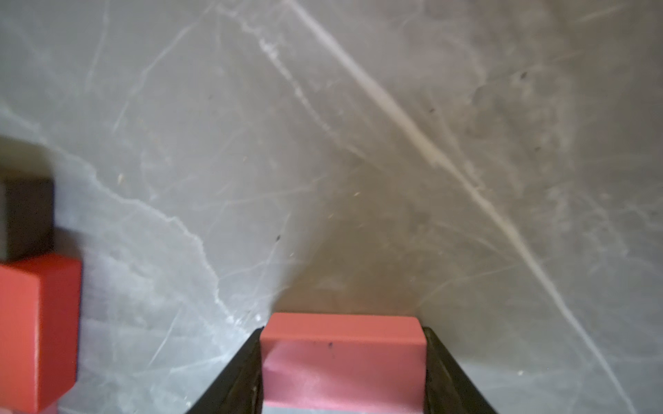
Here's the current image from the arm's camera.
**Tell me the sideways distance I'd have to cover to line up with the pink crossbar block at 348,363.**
For the pink crossbar block at 348,363: 3 mm right.

